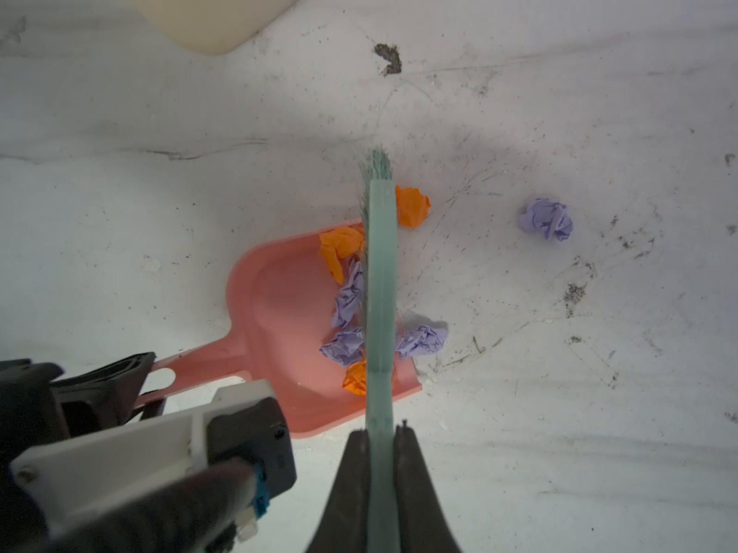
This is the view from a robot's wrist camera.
Operator: what depth is the spot at x=488, y=123 at
Robot: 26.9 centimetres.
Operator: What's the camera's distance to the purple scrap near x=425, y=340?
Robot: 26.9 centimetres.
Operator: If I'm looking through this camera, how far away is the orange scrap near x=413, y=204?
Robot: 26.4 centimetres.
Operator: Tell me which of the pink dustpan near x=277, y=306 and the spot at x=422, y=476 sits nearer to the lens.
Robot: The spot at x=422, y=476.
